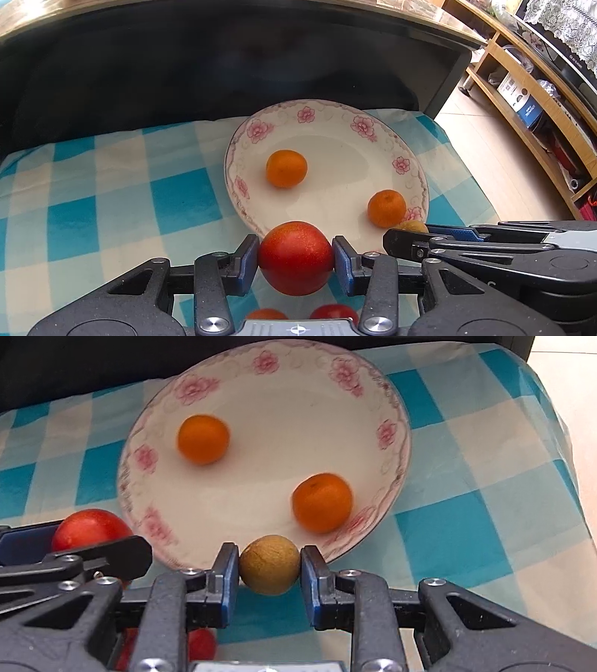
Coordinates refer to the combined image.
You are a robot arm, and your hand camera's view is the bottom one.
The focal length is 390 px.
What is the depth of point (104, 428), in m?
0.318
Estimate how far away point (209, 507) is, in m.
0.242
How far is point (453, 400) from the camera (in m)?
0.251
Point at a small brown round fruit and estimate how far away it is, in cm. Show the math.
Position in the image: (270, 565)
Edge pixels: (269, 535), (269, 595)
Span in pixels = 595 − 535 = 60 px
Actual span ≈ 2.2 cm
Depth = focal length × actual span / span in pixels = 390 × 2.2 / 60 = 14.3 cm
